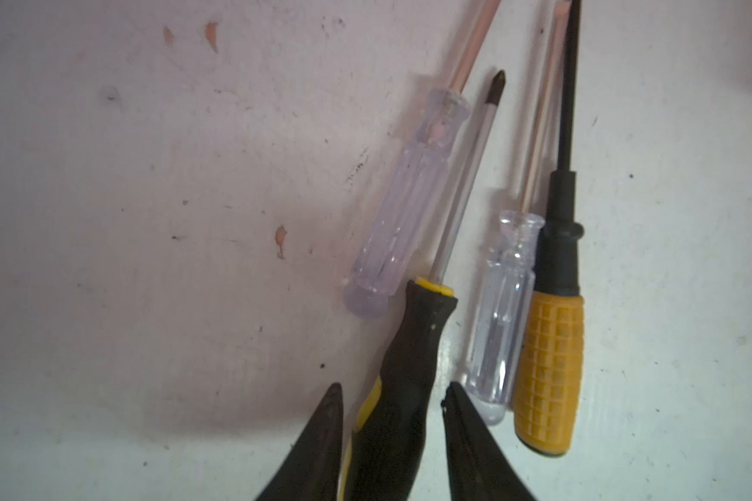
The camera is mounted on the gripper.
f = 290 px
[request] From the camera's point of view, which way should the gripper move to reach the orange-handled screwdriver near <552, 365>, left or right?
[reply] right
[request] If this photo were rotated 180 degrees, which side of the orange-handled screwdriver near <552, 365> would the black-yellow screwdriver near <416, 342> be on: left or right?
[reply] right
